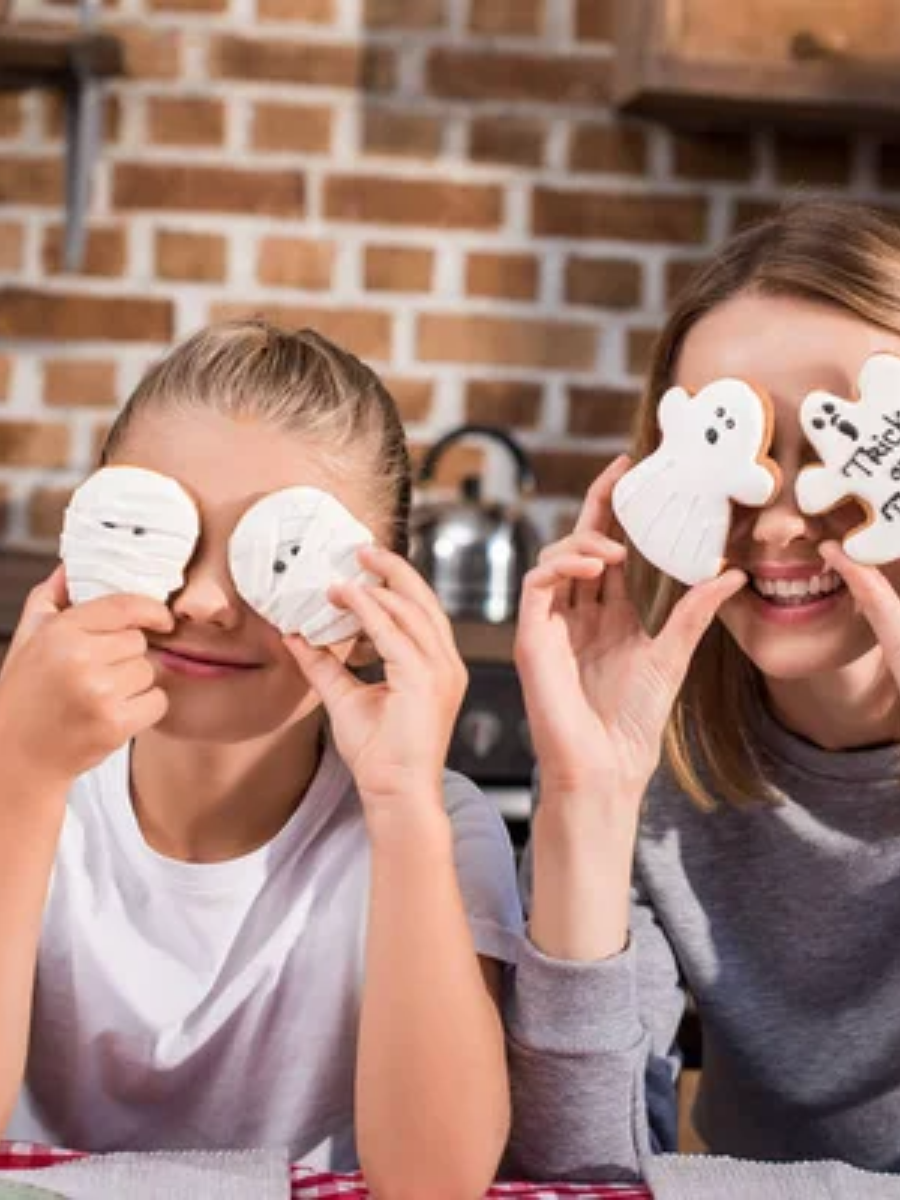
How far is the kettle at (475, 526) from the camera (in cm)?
215.8
